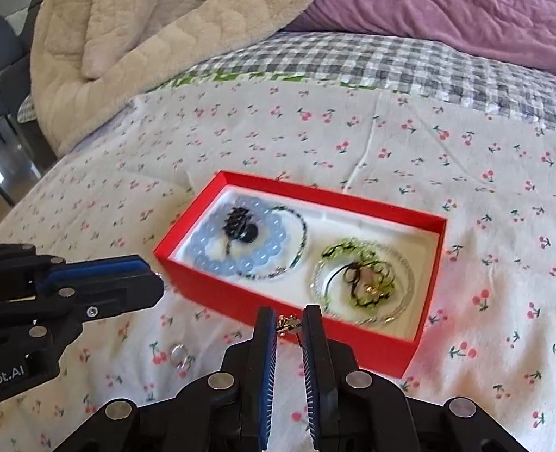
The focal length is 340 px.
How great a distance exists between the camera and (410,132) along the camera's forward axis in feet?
1.06

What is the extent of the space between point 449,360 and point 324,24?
0.58 m

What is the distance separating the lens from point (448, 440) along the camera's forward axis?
5.7 centimetres

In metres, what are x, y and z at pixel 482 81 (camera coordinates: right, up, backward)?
(0.260, 0.187, -0.342)

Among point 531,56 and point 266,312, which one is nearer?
point 266,312

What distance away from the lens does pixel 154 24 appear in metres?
0.64

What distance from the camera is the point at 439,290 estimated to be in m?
0.22

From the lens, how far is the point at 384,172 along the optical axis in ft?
1.01

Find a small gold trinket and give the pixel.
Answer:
[287, 326]

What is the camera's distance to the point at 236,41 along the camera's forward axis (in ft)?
1.71

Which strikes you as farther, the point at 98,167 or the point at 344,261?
the point at 98,167

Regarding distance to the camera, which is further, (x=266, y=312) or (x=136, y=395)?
(x=136, y=395)

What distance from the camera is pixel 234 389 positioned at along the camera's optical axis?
75mm

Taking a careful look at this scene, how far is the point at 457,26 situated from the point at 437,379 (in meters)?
0.54

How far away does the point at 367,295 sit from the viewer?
0.20 m

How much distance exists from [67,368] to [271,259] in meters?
0.20

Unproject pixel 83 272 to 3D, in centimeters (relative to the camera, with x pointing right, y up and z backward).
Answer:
(-8.8, -2.1, -13.3)

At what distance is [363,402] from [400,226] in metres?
0.16
